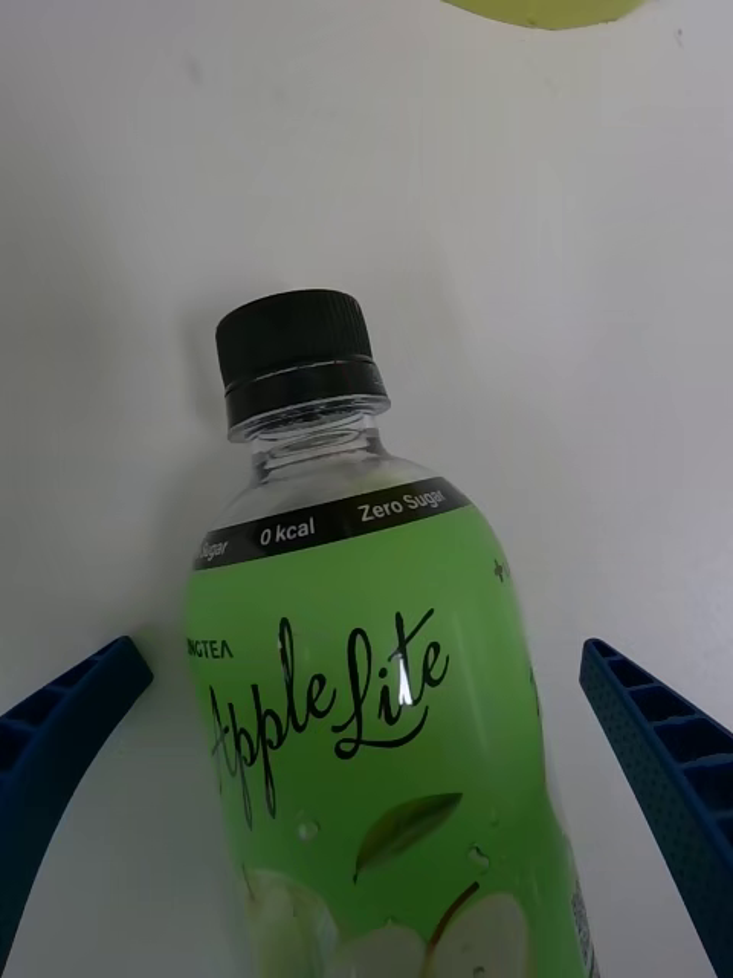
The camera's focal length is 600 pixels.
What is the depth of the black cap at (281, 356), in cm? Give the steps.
Real size ~ 2.9 cm
Endpoints: (219, 365), (369, 344)
Apparent size = sqrt((369 - 219)**2 + (365 - 344)**2) = 151 px
Depth = focal length * real size / apparent size = 600 * 2.9 / 151 = 11.5 cm
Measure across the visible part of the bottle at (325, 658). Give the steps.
Real size ~ 5.7 cm
Endpoints: (195, 687), (519, 617)
Apparent size = sqrt((519 - 195)**2 + (687 - 617)**2) = 331 px
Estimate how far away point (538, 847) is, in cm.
9.6
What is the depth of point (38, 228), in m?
0.14
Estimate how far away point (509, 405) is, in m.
0.17
